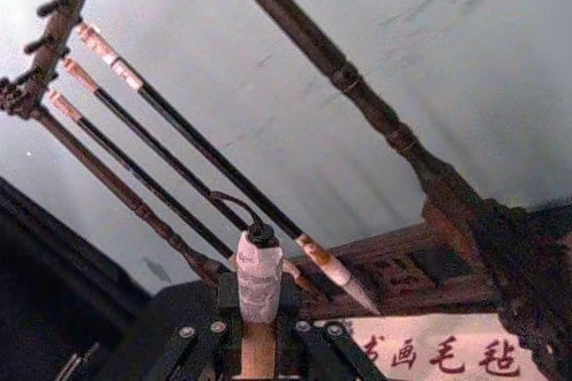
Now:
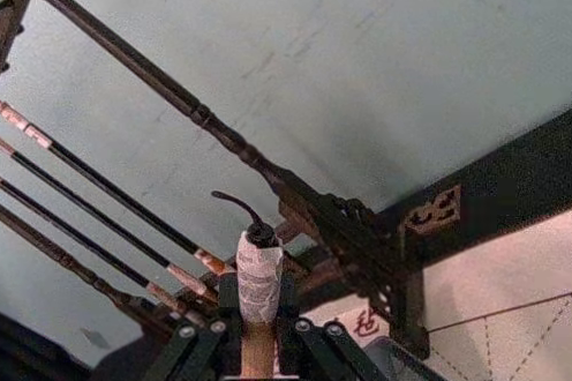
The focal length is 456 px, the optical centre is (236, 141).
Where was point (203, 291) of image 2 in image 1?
[296, 276]
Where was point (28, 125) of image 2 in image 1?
[116, 59]
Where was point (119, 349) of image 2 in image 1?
[179, 285]
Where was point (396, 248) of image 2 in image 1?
[565, 279]
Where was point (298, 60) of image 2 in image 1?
[467, 11]
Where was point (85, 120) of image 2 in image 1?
[177, 54]
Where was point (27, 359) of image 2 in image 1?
[91, 276]
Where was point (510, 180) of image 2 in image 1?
out of view
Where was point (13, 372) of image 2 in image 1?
[78, 286]
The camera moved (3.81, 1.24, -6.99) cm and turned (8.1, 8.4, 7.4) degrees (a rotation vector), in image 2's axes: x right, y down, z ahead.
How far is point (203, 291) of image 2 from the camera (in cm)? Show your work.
In image 1: (296, 276)
Lens distortion: small
Corrected for the turn = (296, 276) rotated by (-8.1, -8.4, -7.4) degrees = (252, 342)
Parallax in y = 342 - 291 = 51 px
Pixels from centre = 342 - 141 = 201 px
Depth = (focal length · move down - pixels from centre · move ahead) / parallax = (456 · 1.24 - 201 · (-6.99)) / 51 = (565.44 - (-1404.99)) / 51 = 1970.43 / 51 = 38.6 cm
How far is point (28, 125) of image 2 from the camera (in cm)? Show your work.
In image 1: (116, 59)
Lens distortion: small
Corrected for the turn = (116, 59) rotated by (-8.1, -8.4, -7.4) degrees = (37, 143)
Parallax in y = 143 - 125 = 18 px
Pixels from centre = 143 - 141 = 2 px
Depth = (focal length · move down - pixels from centre · move ahead) / parallax = (456 · 1.24 - 2 · (-6.99)) / 18 = (565.44 - (-13.98)) / 18 = 579.42 / 18 = 32.2 cm
